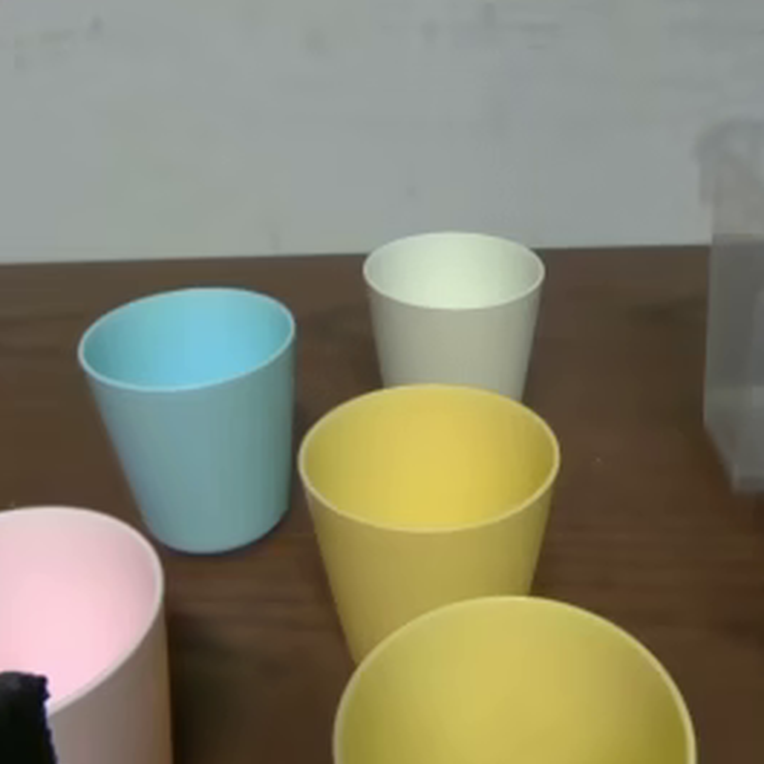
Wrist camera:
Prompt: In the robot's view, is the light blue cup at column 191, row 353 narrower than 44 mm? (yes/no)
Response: no

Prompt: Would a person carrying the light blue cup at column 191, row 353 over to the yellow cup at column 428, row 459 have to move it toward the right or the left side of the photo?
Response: right

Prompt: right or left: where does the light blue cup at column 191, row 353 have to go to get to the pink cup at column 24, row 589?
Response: left

